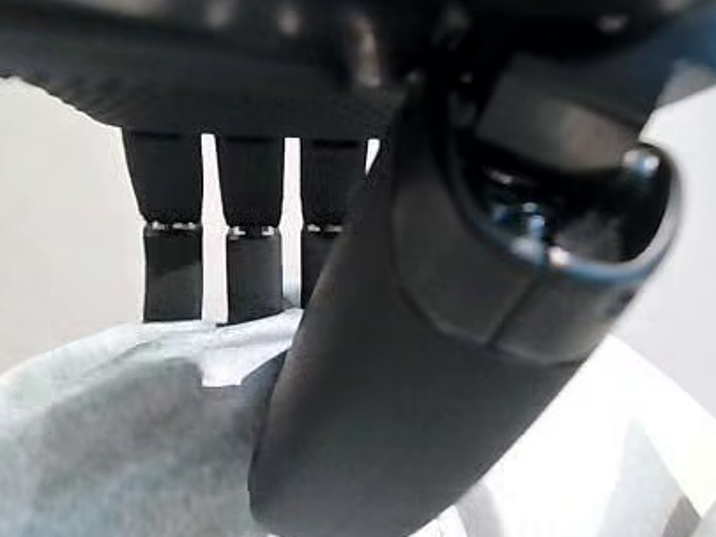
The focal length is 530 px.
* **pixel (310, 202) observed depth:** 14 cm
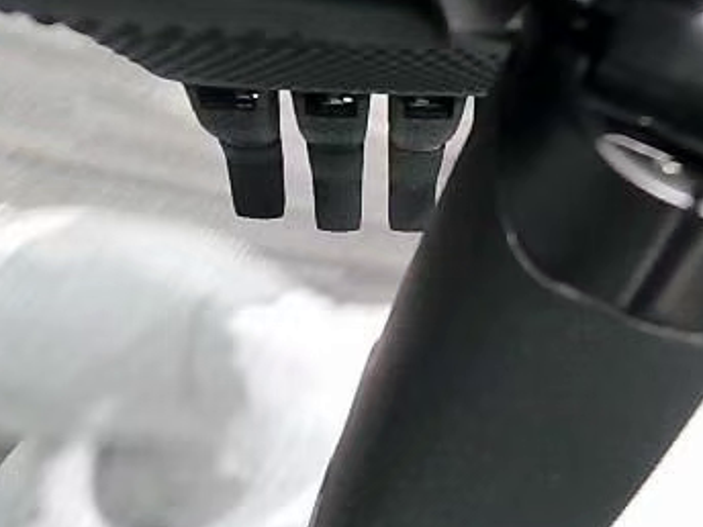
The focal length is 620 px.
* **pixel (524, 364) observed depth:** 5 cm
